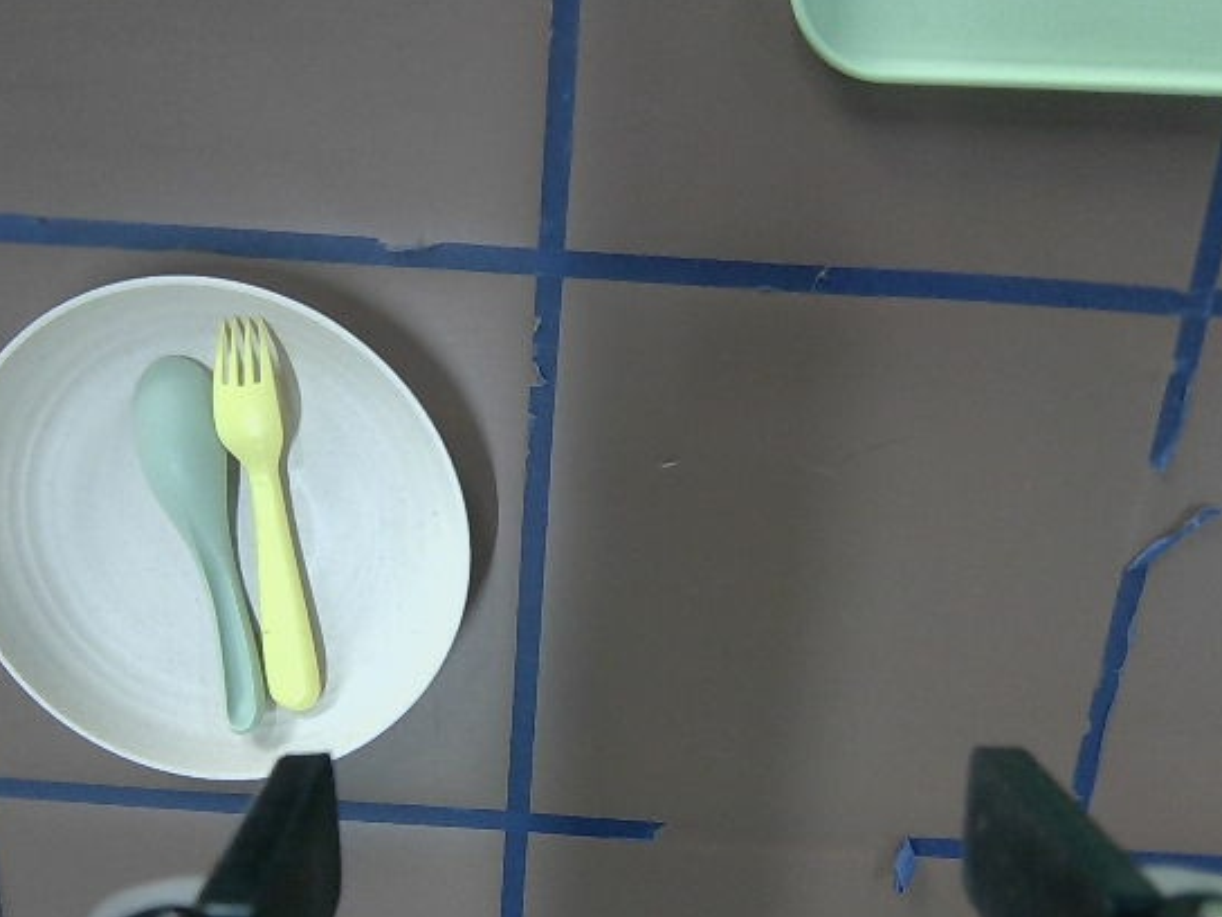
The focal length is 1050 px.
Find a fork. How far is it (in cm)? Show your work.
Pixel: (270, 529)
Endpoints: (239, 317), (290, 711)
Apparent size = √((290 − 239)² + (711 − 317)²) = 397 px
Physical size ≈ 15.5 cm
Depth = focal length × physical size / apparent size = 1050 × 15.5 / 397 = 41.0 cm
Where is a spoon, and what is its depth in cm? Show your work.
Pixel: (210, 504)
Endpoints: (159, 358), (254, 726)
Apparent size = √((254 − 159)² + (726 − 358)²) = 380 px
Physical size ≈ 14.7 cm
Depth = focal length × physical size / apparent size = 1050 × 14.7 / 380 = 40.6 cm
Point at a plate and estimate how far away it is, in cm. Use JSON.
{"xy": [64, 547], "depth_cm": 41.6}
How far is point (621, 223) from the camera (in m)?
0.382
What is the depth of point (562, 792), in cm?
45.0
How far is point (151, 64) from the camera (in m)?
0.370
